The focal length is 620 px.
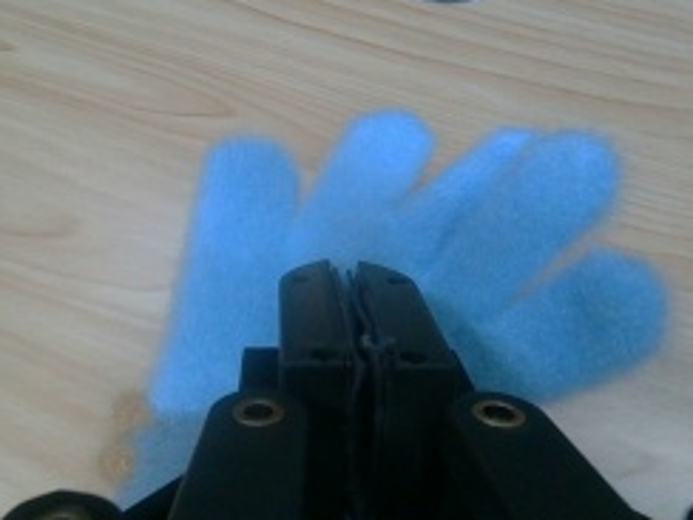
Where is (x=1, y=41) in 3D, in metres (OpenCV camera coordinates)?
(-0.137, -0.087, 0.234)

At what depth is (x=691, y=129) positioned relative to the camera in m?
0.21

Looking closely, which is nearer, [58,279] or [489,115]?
[58,279]

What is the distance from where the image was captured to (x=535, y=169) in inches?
7.87

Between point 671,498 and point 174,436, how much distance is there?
12.3 centimetres

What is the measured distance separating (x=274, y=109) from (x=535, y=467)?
173 millimetres

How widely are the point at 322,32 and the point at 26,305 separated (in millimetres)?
144

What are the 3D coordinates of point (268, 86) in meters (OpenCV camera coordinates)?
(-0.028, -0.062, 0.221)

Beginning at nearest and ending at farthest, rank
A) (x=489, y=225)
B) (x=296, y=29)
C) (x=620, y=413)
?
1. (x=620, y=413)
2. (x=489, y=225)
3. (x=296, y=29)

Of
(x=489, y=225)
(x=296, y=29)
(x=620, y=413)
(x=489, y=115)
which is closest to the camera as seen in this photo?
(x=620, y=413)

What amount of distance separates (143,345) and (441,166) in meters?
0.11

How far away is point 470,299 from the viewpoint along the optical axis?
178mm

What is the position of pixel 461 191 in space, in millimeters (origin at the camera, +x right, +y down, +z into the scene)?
(35, -21, 196)

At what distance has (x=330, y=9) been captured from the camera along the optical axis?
9.51 inches

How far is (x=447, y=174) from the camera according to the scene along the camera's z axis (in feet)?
0.66

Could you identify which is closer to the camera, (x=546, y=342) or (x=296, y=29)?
(x=546, y=342)

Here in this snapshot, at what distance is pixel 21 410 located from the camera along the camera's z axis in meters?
0.16

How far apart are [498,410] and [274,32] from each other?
195mm

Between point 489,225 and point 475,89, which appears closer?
point 489,225

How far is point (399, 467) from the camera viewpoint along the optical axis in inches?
3.22

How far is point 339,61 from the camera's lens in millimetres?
227

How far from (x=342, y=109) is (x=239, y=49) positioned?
49 millimetres

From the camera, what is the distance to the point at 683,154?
0.676 feet
